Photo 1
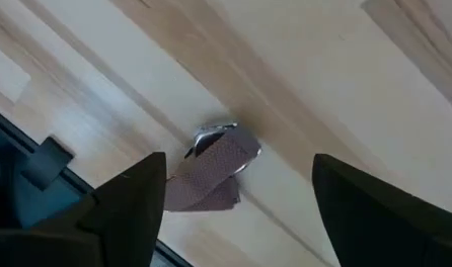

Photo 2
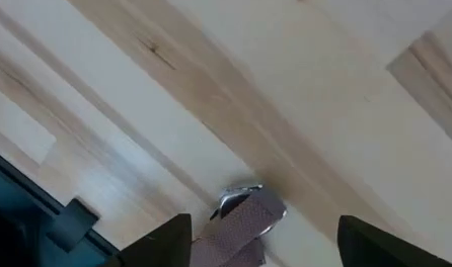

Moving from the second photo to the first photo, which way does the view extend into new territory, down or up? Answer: down
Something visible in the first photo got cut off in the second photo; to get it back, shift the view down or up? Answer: down
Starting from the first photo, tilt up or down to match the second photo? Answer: up
